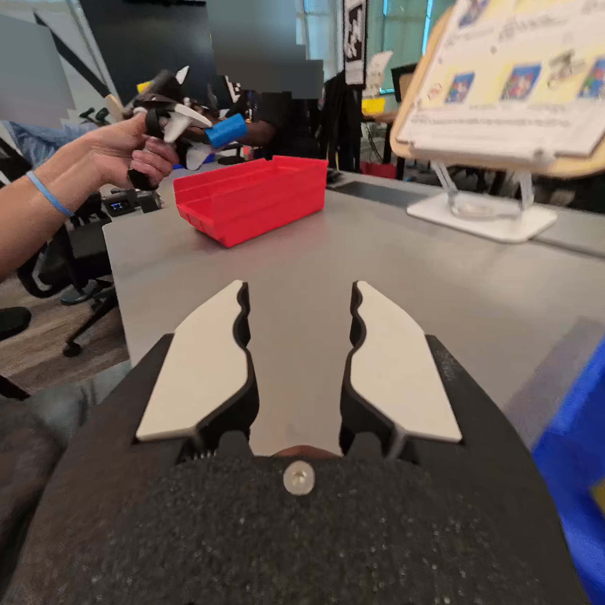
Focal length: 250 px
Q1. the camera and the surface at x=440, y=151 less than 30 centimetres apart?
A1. no

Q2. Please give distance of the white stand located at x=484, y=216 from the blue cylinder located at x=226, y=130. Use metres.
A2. 0.480 metres

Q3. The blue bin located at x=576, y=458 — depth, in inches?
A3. 7.0 inches

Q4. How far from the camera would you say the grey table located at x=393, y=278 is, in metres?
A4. 0.373 metres

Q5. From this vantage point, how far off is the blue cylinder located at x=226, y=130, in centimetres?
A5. 38.5 centimetres

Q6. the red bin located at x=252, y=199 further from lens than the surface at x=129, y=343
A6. yes

